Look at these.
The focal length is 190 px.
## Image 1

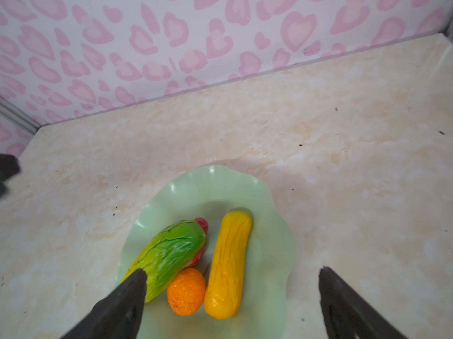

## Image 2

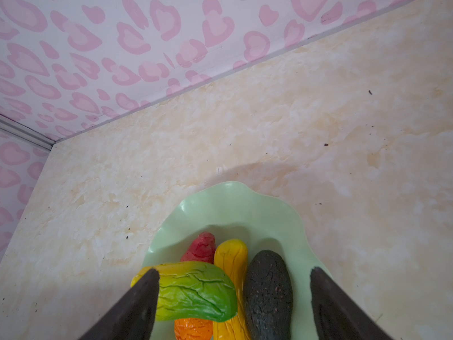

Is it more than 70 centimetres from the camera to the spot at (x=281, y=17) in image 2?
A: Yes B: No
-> B
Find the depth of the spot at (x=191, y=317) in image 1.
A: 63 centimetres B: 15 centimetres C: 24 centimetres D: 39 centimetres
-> C
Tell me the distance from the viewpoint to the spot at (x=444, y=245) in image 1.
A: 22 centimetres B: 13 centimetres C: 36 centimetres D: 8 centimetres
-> A
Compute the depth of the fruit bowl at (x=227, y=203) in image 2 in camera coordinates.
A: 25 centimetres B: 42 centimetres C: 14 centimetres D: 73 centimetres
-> A
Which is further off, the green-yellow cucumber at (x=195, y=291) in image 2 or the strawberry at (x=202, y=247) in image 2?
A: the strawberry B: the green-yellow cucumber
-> A
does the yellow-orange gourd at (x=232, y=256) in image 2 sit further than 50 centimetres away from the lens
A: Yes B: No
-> B
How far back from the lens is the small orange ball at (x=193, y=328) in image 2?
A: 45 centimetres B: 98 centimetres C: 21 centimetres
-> C
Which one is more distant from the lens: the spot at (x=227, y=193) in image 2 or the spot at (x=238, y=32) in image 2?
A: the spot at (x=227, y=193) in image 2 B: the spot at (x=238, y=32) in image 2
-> B
